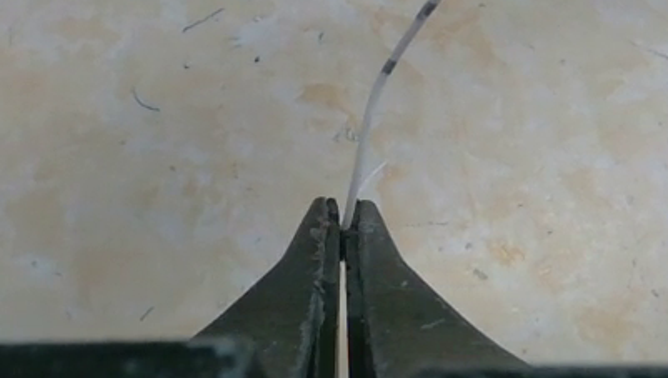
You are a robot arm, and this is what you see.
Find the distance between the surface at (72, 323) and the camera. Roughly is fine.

Approximately 30 centimeters

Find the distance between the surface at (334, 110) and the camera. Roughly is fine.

Approximately 34 centimeters

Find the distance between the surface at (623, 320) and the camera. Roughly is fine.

Approximately 30 centimeters

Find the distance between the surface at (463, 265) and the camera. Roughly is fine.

Approximately 31 centimeters

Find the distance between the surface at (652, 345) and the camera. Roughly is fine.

Approximately 29 centimeters

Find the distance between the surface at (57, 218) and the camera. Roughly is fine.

Approximately 32 centimeters

